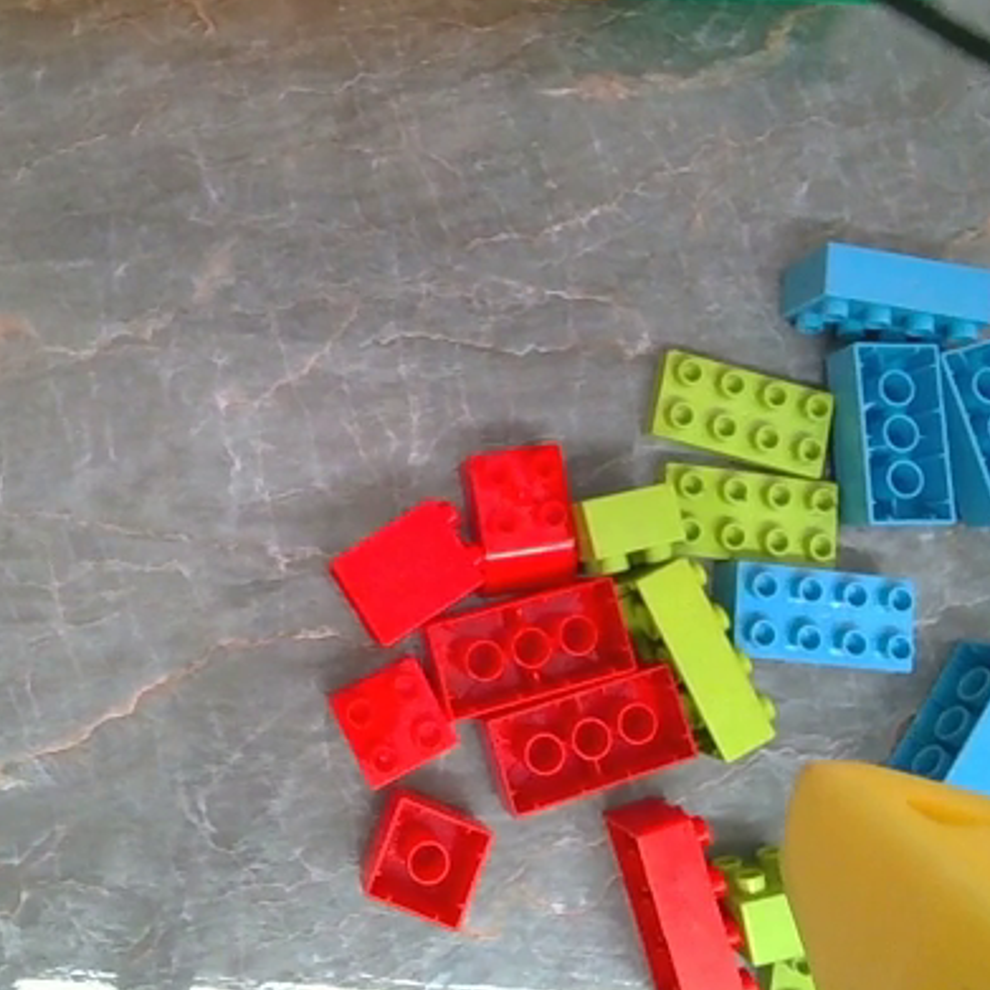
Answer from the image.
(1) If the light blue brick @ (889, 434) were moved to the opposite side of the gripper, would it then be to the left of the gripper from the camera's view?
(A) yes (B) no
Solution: A
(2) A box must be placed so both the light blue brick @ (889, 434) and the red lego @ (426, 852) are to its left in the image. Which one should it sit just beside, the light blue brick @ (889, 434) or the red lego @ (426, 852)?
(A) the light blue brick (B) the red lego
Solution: A
